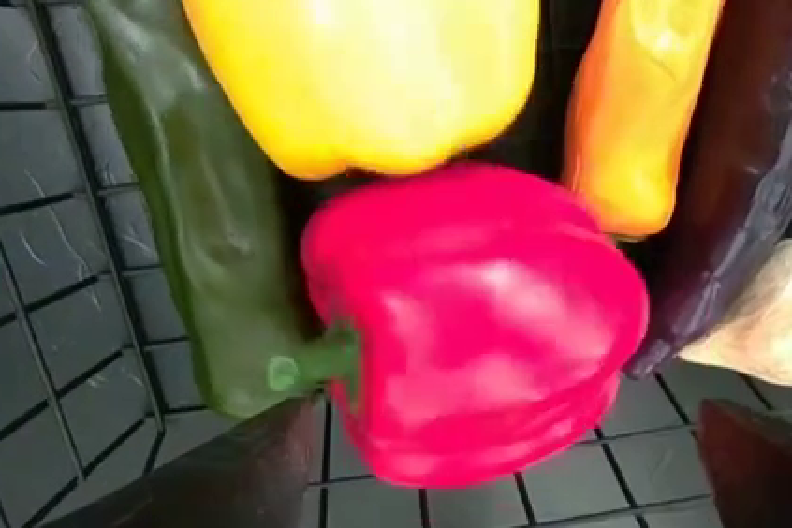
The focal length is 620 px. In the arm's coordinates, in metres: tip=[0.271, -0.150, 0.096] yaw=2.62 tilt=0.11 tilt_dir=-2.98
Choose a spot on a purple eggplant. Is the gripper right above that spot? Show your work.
Purple eggplant: pixel (768, 146)
Spot straight below the gripper: (502, 383)
Error right in the image ≈ 0.077 m
Error up in the image ≈ 0.049 m
Image right, in the arm's axes = (cos(yaw), sin(yaw)) = (cos(2.62), sin(2.62)) = (-0.867, 0.498)
Image up, in the arm's axes = (-sin(yaw), cos(yaw)) = (-0.498, -0.867)
Move = error right × image right + error up × image up = 0.077 × (-0.867, 0.498) + 0.049 × (-0.498, -0.867) = (-0.091, -0.004) m
New position = tip + move = (0.271, -0.150) + (-0.091, -0.004) = (0.180, -0.154) m
Distance to move = √((-0.091)² + (-0.004)²) = 0.091 m
Lined up (within 0.02 m)? 0.091 ≥ 0.02, so no
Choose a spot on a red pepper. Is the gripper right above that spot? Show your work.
Red pepper: pixel (467, 324)
Spot straight below the gripper: (502, 383)
Error right in the image ≈ -0.007 m
Error up in the image ≈ 0.013 m
Image right, in the arm's axes = (cos(yaw), sin(yaw)) = (cos(2.62), sin(2.62)) = (-0.867, 0.498)
Image up, in the arm's axes = (-sin(yaw), cos(yaw)) = (-0.498, -0.867)
Move = error right × image right + error up × image up = -0.007 × (-0.867, 0.498) + 0.013 × (-0.498, -0.867) = (0.000, -0.015) m
New position = tip + move = (0.271, -0.150) + (0.000, -0.015) = (0.271, -0.165) m
Distance to move = √(0.000² + (-0.015)²) = 0.015 m
Lined up (within 0.02 m)? 0.015 < 0.02, so yes
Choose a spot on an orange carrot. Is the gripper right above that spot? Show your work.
Orange carrot: pixel (645, 107)
Spot straight below the gripper: (502, 383)
Error right in the image ≈ 0.042 m
Error up in the image ≈ 0.059 m
Image right, in the arm's axes = (cos(yaw), sin(yaw)) = (cos(2.62), sin(2.62)) = (-0.867, 0.498)
Image up, in the arm's axes = (-sin(yaw), cos(yaw)) = (-0.498, -0.867)
Move = error right × image right + error up × image up = 0.042 × (-0.867, 0.498) + 0.059 × (-0.498, -0.867) = (-0.066, -0.030) m
New position = tip + move = (0.271, -0.150) + (-0.066, -0.030) = (0.205, -0.180) m
Distance to move = √((-0.066)² + (-0.030)²) = 0.072 m
Lined up (within 0.02 m)? 0.072 ≥ 0.02, so no
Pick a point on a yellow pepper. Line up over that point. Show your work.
Yellow pepper: pixel (364, 70)
Spot straight below the gripper: (502, 383)
Error right in the image ≈ -0.027 m
Error up in the image ≈ 0.063 m
Image right, in the arm's axes = (cos(yaw), sin(yaw)) = (cos(2.62), sin(2.62)) = (-0.867, 0.498)
Image up, in the arm's axes = (-sin(yaw), cos(yaw)) = (-0.498, -0.867)
Move = error right × image right + error up × image up = -0.027 × (-0.867, 0.498) + 0.063 × (-0.498, -0.867) = (-0.008, -0.068) m
New position = tip + move = (0.271, -0.150) + (-0.008, -0.068) = (0.263, -0.218) m
Distance to move = √((-0.008)² + (-0.068)²) = 0.068 m
Already lined up (within 0.02 m)? 0.068 ≥ 0.02, so no
